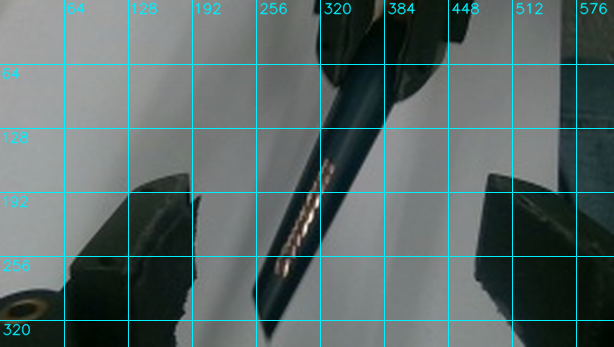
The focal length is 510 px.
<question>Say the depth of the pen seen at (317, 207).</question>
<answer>Around 5 inches.</answer>
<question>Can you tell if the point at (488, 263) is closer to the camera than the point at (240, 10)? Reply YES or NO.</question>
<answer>YES</answer>
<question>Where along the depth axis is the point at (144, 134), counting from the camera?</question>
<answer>9 inches or so.</answer>
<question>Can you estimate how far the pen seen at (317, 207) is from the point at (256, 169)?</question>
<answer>I'd say 4 inches.</answer>
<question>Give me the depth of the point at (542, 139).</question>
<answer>It's 9 inches away.</answer>
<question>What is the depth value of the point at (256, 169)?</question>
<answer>Maybe 9 inches.</answer>
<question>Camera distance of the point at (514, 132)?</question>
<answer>9 inches.</answer>
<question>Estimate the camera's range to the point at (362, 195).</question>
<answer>That's 8 inches.</answer>
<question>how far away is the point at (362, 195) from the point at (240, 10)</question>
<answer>I'd say 4 inches.</answer>
